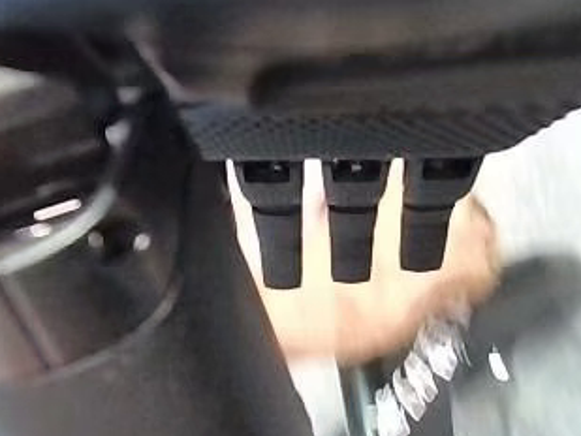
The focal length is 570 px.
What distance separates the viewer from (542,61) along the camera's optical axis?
2.43 inches

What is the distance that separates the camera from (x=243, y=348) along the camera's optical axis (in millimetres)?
85

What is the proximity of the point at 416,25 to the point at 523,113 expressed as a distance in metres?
0.022

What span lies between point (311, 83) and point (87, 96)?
0.024 m

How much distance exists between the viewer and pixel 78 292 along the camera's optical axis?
0.064 meters

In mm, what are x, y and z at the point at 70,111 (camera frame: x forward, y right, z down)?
(65, -24, -11)

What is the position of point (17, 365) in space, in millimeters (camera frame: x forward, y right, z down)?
(64, -32, 17)

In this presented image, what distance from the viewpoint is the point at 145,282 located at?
0.069 m

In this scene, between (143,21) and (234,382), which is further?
(234,382)

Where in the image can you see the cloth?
(363, 314)

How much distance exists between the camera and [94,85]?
6.4 cm

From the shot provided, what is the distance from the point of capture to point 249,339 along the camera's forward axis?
0.087 m

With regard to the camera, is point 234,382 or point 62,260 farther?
point 234,382

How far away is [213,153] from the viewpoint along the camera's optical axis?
0.259ft

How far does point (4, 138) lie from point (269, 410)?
0.183ft

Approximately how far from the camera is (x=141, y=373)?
0.238 ft

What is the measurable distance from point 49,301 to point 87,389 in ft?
0.047
